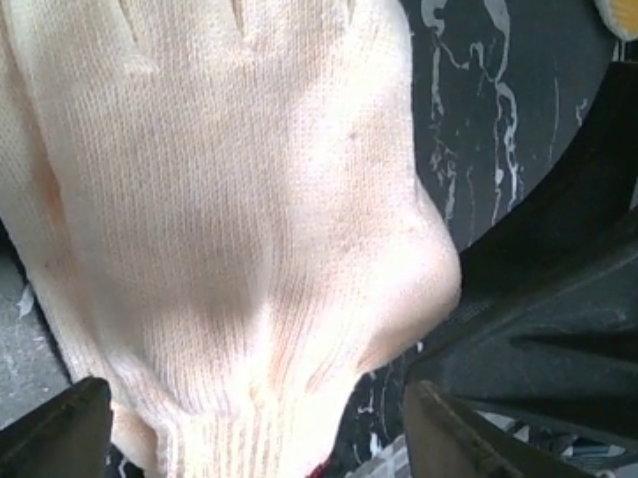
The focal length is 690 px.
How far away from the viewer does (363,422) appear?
0.933 ft

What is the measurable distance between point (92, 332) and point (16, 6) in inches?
2.99

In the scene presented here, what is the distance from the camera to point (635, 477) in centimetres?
57.3

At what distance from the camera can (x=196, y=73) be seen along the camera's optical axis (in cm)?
16.0

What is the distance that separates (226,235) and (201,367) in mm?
34

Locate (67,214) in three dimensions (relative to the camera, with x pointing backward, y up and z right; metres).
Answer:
(-0.157, 0.006, -0.058)

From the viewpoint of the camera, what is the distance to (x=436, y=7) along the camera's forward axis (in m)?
0.274

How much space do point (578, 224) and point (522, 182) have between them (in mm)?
111

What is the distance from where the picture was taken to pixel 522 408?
204 millimetres

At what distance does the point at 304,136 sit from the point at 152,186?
4.0cm

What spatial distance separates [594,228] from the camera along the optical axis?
24.0 centimetres

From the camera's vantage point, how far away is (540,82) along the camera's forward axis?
0.343m

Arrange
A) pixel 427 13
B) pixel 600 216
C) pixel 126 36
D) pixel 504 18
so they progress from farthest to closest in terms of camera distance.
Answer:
1. pixel 504 18
2. pixel 427 13
3. pixel 600 216
4. pixel 126 36

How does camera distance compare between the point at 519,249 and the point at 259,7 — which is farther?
the point at 519,249

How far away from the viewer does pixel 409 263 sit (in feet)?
0.637

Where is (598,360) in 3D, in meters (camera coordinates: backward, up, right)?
(-0.196, -0.034, 0.077)

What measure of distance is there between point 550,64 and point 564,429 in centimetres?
20.4

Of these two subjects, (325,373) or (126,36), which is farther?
(325,373)

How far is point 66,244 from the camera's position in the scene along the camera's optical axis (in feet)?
0.527

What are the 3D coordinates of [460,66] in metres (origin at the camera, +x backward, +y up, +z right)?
(-0.292, 0.069, 0.056)

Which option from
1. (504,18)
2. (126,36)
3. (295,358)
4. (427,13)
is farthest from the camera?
(504,18)

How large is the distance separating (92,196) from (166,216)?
0.057 feet
